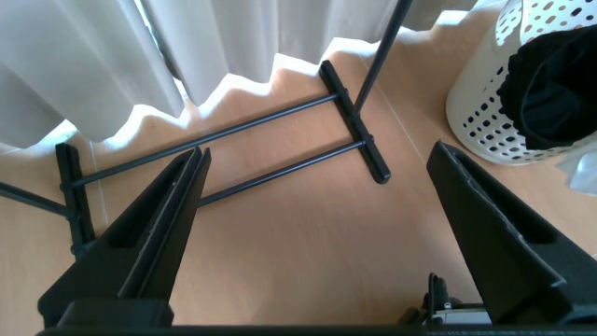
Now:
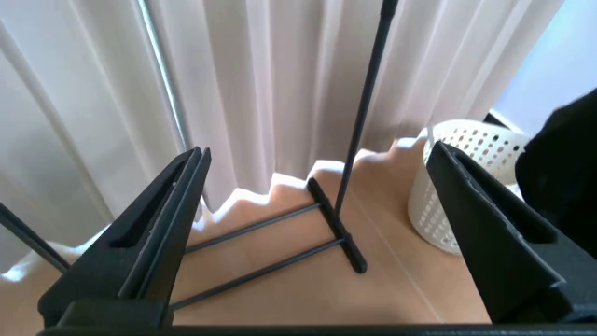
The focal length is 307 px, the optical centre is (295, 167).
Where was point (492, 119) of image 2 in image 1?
out of view
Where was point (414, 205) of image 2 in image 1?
[457, 103]
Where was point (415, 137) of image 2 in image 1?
[467, 10]
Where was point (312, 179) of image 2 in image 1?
[327, 63]
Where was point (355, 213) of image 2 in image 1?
[379, 107]
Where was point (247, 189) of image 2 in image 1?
[242, 76]
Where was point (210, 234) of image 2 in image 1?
[195, 131]
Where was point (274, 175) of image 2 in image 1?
[277, 57]
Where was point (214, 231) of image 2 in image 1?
[200, 127]
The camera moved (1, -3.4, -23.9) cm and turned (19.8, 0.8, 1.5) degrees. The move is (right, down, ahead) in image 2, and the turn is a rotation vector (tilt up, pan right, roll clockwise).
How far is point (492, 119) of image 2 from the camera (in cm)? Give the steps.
Same point in image 1: out of view, so can't triangulate
Depth ≈ 148.3 cm
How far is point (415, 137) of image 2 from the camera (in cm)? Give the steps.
Same point in image 1: (467, 10)
Lens distortion: small
Corrected for the turn = (467, 10) rotated by (-19.8, -0.8, -1.5) degrees = (442, 125)
Parallax in x = 442 − 415 = 27 px
Pixels from centre = 442 − 295 = 147 px
Depth = (focal length × move right − pixels from centre × move ahead) ÷ parallax = (307 × 1 − 147 × (-23.9)) ÷ 27 = (307 − (-3513.3)) ÷ 27 = 3820.3 ÷ 27 = 141.5 cm
